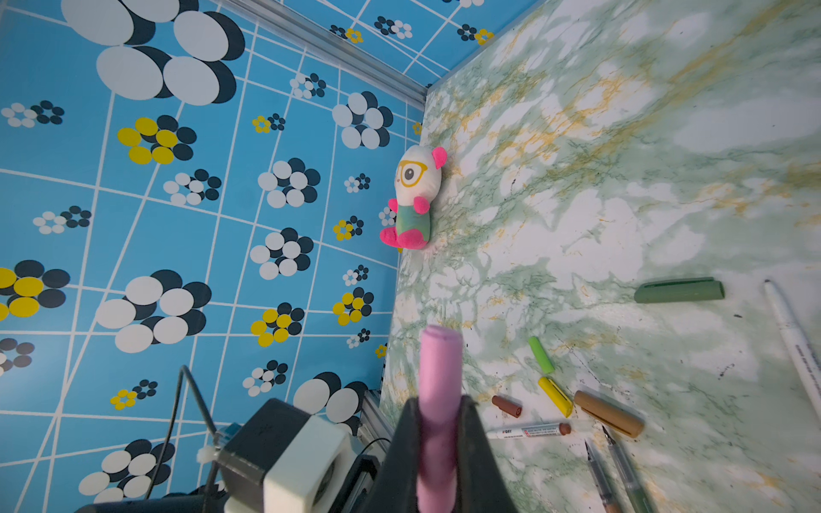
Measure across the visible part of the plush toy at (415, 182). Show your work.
True size ~ 18.5 cm
Endpoints: (402, 247), (423, 147)
Size in pixels = sqrt((423 - 402)**2 + (247 - 147)**2) = 102 px
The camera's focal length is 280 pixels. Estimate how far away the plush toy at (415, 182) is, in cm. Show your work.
Depth = focal length * true size / size in pixels = 280 * 18.5 / 102 = 50.8 cm
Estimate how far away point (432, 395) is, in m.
0.082
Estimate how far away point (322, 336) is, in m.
0.660
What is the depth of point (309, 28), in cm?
58.9
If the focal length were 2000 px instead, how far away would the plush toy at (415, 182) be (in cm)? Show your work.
Depth = focal length * true size / size in pixels = 2000 * 18.5 / 102 = 362.7 cm
